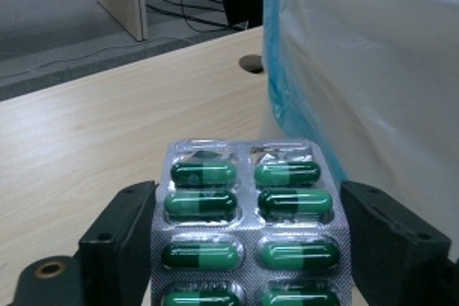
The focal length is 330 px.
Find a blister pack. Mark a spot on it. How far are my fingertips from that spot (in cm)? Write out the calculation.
Where the fingertips would meet: at (249, 202), depth ≈ 11.4 cm
Blister pack: at (250, 290), depth ≈ 8.1 cm
Forward = object depth - fingertip depth = 8.1 - 11.4 = -3.3 cm
Right of the fingertips ≈ -0.2 cm
Down from the fingertips ≈ 2.0 cm
Distance = √(forward² + right² + down²) = √((-3.3)² + (-0.2)² + 2.0²) = 3.9 cm
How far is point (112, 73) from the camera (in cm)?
40.8
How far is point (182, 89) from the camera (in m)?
0.401
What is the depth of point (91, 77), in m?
0.398
